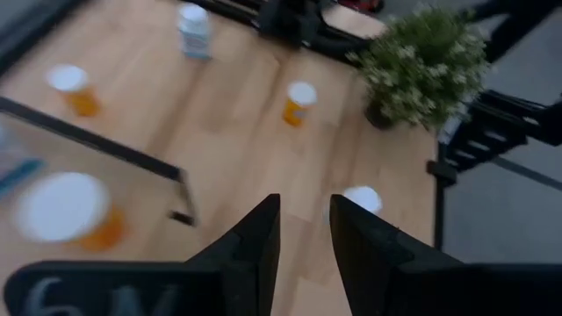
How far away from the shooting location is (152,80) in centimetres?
48.6

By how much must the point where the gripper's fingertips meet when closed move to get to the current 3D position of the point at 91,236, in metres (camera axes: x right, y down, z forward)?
(-0.149, 0.036, 0.095)

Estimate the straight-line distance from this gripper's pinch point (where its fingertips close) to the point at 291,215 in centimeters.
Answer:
32.7

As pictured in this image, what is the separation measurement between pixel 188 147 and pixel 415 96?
340mm

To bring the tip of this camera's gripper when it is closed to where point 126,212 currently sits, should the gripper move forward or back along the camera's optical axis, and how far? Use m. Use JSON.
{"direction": "forward", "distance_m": 0.135}

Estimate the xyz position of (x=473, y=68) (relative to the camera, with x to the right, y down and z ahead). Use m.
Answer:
(0.245, -0.119, 0.361)

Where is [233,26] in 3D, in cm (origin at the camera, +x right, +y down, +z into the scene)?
(-10.2, -27.5, 58.2)

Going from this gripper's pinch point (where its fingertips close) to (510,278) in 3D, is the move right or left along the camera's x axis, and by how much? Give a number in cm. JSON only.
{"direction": "right", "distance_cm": 1.8}

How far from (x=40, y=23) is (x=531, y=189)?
225.6 centimetres

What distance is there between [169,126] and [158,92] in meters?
0.071

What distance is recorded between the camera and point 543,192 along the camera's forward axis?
1.663m

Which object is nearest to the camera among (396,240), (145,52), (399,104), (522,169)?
(396,240)

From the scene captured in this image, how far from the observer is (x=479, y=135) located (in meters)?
0.642

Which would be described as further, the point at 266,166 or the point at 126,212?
the point at 266,166

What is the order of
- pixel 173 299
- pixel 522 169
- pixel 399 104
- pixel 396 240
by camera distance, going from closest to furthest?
1. pixel 173 299
2. pixel 396 240
3. pixel 399 104
4. pixel 522 169

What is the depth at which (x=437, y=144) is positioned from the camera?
55.3 cm

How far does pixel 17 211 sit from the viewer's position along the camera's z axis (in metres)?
0.229

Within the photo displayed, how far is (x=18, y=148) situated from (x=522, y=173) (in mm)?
2222

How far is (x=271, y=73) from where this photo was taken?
1.795ft

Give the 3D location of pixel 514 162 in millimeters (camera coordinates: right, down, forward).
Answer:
(1420, 15, 1725)

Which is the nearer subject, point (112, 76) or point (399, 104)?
point (399, 104)

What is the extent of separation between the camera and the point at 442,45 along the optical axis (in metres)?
0.366

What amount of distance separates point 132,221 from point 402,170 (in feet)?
1.429

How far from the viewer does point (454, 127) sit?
55.5 centimetres

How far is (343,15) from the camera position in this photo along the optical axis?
0.666 m

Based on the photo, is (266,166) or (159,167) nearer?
(159,167)

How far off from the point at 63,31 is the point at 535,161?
2.358 metres
